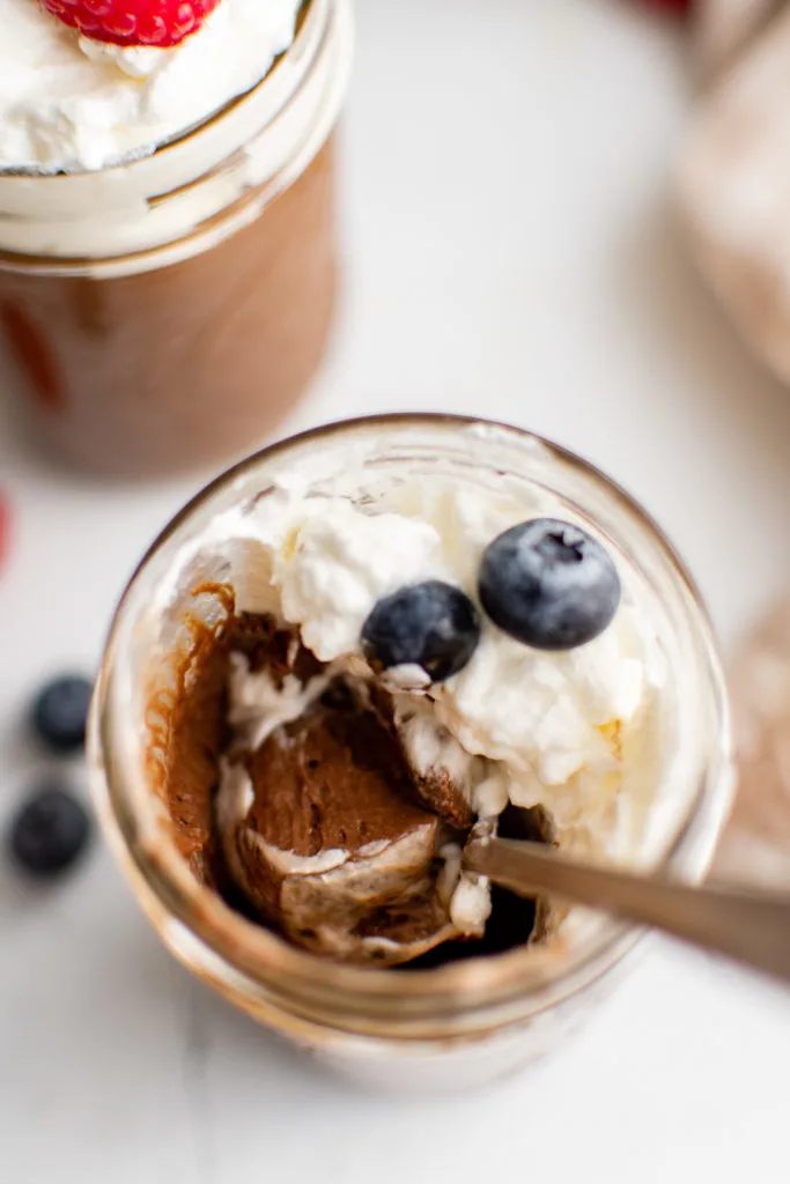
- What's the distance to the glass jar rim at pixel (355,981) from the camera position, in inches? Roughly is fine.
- 9 in
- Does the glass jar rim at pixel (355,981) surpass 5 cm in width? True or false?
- true
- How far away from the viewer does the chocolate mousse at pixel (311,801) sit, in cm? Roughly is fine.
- 28 cm
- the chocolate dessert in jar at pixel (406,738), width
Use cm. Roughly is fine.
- 8 cm
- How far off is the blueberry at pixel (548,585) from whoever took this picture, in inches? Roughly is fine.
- 10 in
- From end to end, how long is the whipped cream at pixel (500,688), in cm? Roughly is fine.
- 6 cm
